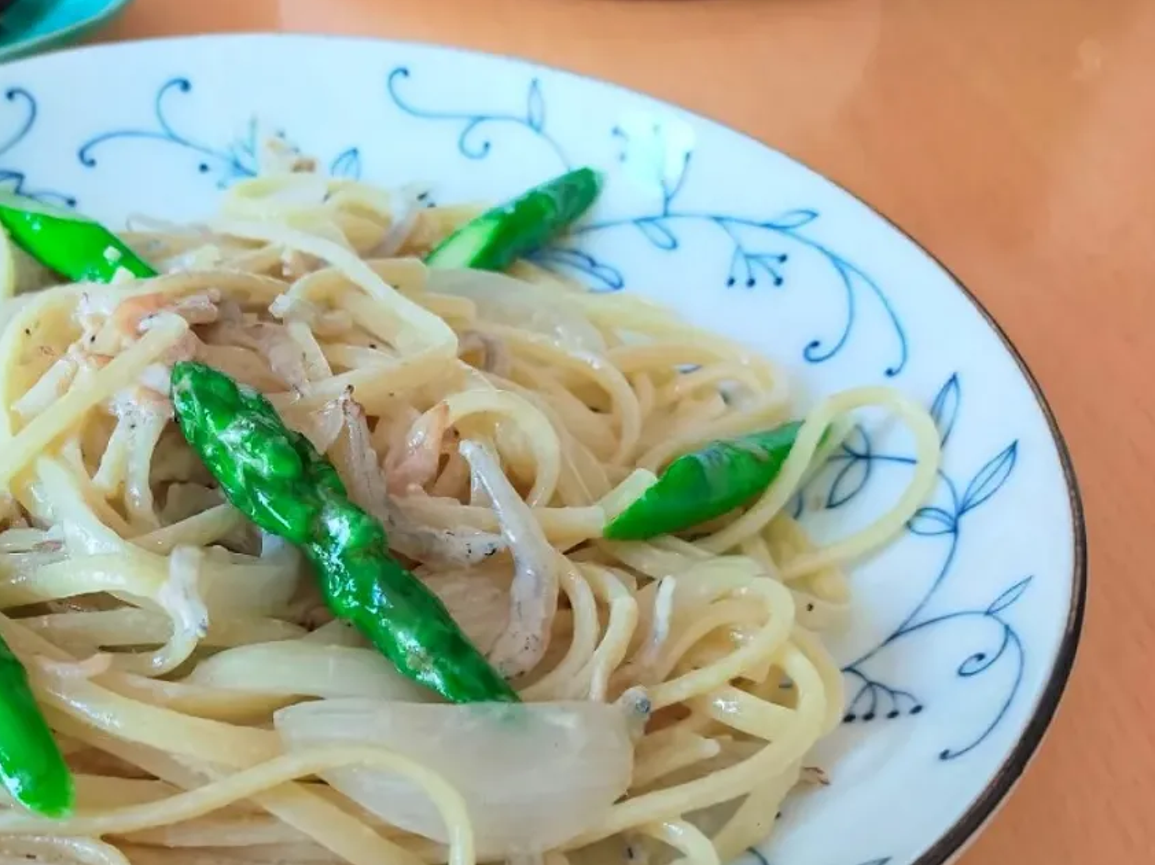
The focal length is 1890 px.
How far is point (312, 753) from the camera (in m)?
0.29
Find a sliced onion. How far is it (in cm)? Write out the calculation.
Position in the image: (481, 762)
Edge pixels: (283, 737), (629, 781)
Size in pixels = sqrt((629 - 283)^2 + (781 - 737)^2) = 349 px
Real size ≈ 5.3 cm
Distance = focal length * real size / size in pixels = 1890 * 5.3 / 349 = 28.7 cm
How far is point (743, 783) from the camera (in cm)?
30.2
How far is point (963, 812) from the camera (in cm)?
26.8
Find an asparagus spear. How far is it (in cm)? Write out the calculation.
Position in the image: (327, 532)
Edge pixels: (176, 367), (484, 702)
Size in pixels = sqrt((484 - 176)^2 + (702 - 367)^2) = 455 px
Real size ≈ 7.2 cm
Distance = focal length * real size / size in pixels = 1890 * 7.2 / 455 = 29.9 cm
